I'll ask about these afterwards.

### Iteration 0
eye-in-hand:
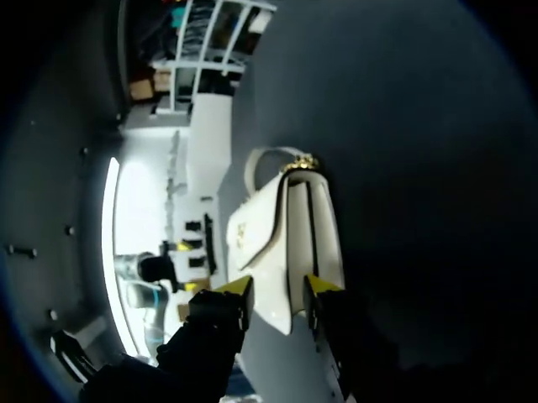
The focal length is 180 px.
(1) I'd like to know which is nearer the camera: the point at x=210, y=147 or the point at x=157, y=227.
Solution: the point at x=210, y=147
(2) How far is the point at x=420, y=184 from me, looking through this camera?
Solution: 3.2 inches
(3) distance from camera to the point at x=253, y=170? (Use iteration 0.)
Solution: 12.8 inches
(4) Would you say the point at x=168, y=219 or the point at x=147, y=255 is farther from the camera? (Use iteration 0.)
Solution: the point at x=168, y=219

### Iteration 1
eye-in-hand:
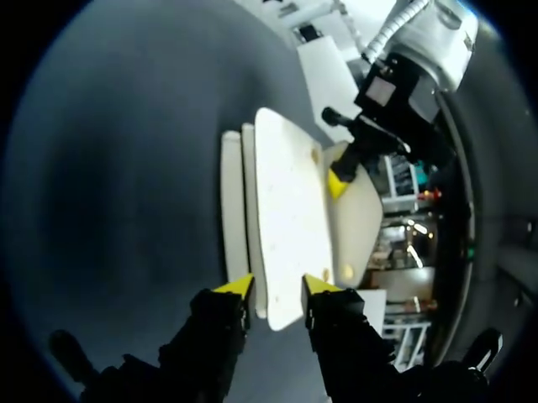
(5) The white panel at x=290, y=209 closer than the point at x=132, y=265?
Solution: no
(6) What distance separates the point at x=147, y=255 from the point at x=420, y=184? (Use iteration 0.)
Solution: 21.9 inches

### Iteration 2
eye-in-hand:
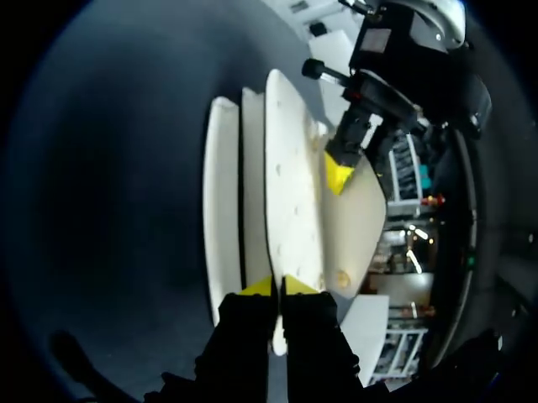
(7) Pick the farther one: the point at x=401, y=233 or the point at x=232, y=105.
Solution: the point at x=401, y=233
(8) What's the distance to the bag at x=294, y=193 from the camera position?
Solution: 5.1 inches
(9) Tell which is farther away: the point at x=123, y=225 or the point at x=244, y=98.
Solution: the point at x=244, y=98
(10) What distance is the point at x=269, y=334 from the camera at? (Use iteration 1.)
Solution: 7.8 inches

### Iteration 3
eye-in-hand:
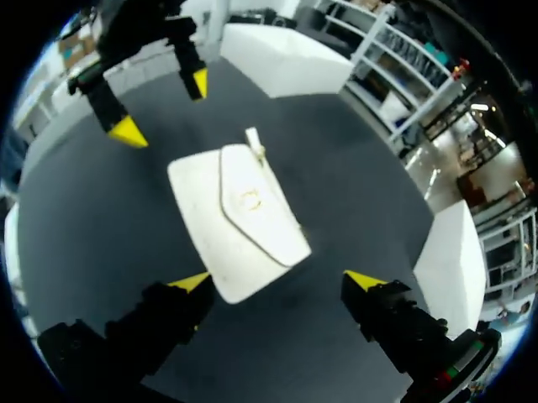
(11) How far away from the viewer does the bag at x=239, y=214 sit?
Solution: 8.3 inches
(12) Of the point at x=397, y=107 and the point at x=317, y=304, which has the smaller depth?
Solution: the point at x=317, y=304

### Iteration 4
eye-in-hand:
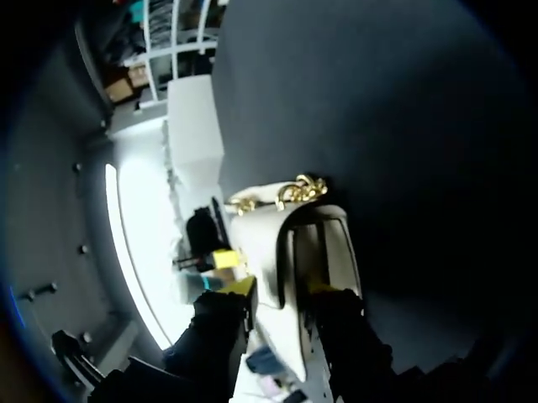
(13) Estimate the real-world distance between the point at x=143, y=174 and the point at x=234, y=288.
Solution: 130.0 inches
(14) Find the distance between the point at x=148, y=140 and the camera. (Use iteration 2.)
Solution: 3.4 inches
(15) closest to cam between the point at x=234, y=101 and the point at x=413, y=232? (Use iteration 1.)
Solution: the point at x=234, y=101

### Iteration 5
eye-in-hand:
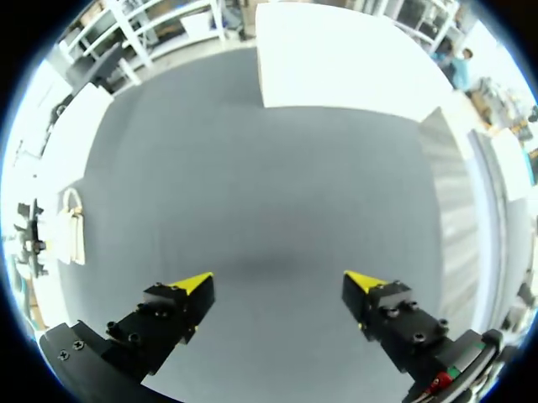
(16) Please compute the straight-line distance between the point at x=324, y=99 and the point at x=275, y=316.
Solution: 14.7 inches
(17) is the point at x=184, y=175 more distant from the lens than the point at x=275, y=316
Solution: yes
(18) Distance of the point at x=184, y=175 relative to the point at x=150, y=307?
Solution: 10.0 inches
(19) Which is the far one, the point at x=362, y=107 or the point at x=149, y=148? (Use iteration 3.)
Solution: the point at x=362, y=107
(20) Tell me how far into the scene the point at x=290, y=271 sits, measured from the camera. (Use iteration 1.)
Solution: 6.1 inches
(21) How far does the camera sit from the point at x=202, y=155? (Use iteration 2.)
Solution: 4.8 inches
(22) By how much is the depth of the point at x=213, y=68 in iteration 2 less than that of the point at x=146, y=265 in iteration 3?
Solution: 3.1 inches
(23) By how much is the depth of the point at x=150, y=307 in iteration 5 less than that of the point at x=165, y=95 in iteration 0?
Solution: 96.7 inches
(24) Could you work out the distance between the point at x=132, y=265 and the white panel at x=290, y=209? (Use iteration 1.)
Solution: 5.5 inches
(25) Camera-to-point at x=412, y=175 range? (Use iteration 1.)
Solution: 74.6 inches
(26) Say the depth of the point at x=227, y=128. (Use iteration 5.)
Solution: 11.3 inches
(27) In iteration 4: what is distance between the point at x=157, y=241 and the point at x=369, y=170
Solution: 122.3 inches
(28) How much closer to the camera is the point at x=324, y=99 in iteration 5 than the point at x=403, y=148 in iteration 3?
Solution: 61.3 inches
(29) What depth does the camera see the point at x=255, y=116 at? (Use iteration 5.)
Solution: 11.5 inches
